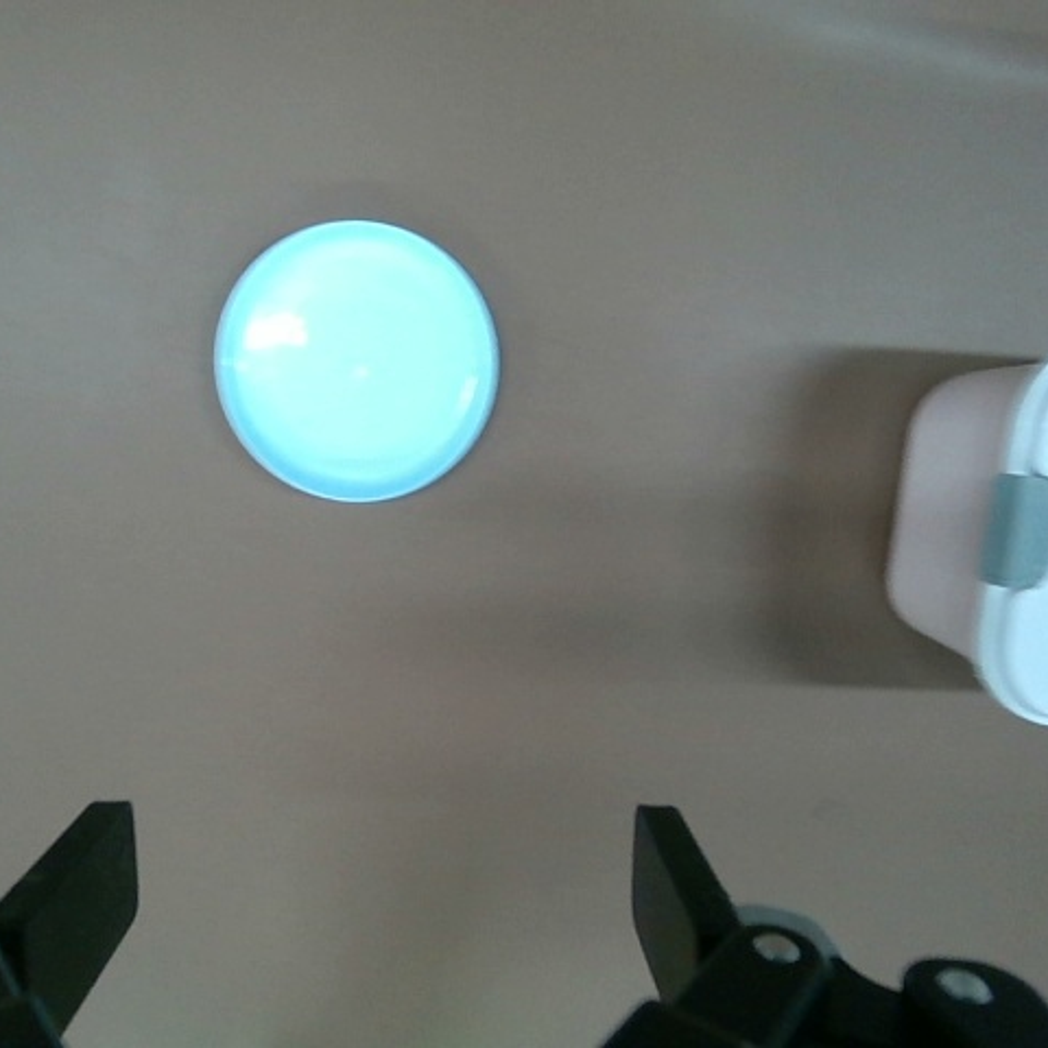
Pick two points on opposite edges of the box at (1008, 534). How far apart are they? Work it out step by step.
Physical size ≈ 20.7 cm
Edge pixels: (1008, 370), (1008, 706)
Size in pixels = 706 − 370 = 336 px
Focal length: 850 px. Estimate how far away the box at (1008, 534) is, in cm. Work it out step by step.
Depth = focal length × physical size ÷ size in pixels = 850 × 20.7 ÷ 336 = 52.4 cm
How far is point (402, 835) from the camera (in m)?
0.647
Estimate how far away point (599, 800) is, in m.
0.655
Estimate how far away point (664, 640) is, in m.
0.638
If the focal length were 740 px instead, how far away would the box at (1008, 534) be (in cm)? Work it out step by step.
Depth = focal length × physical size ÷ size in pixels = 740 × 20.7 ÷ 336 = 45.6 cm
